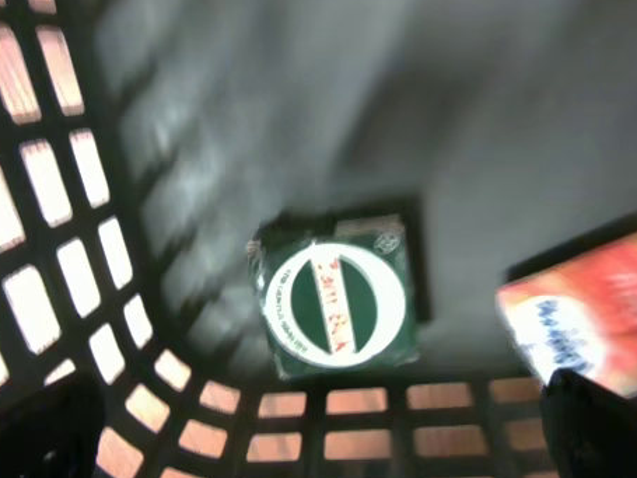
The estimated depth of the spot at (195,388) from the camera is 20 cm.
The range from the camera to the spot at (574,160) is 18 cm.
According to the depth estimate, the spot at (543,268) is 20 cm from the camera.
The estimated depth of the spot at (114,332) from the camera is 18 cm.
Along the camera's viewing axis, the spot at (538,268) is 20 cm out.
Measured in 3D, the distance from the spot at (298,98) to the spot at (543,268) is 13 cm.
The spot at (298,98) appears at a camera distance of 18 cm.
